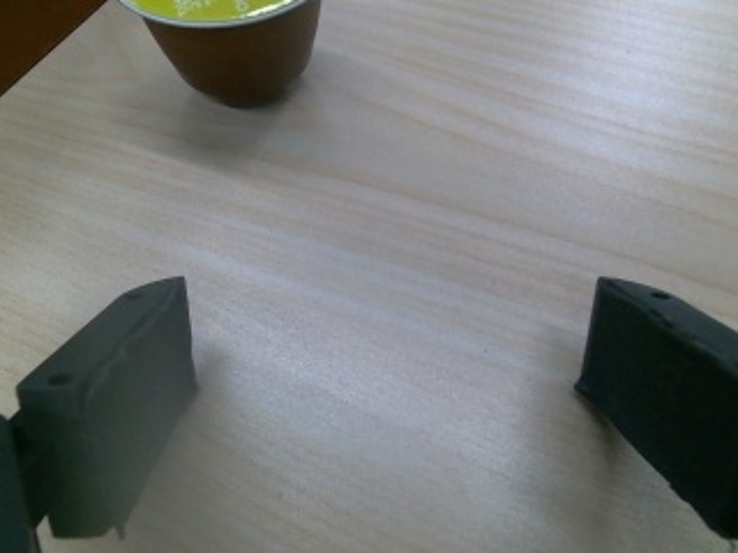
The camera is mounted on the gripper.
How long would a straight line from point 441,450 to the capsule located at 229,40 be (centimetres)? 9.8 centimetres.
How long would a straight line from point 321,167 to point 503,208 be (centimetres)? 4.7 centimetres.
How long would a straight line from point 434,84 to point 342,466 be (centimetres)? 10.7 centimetres.
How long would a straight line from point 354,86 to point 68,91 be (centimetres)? 8.2 centimetres.
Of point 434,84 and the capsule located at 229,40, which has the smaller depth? The capsule located at 229,40.
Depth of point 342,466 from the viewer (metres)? 0.095 metres.
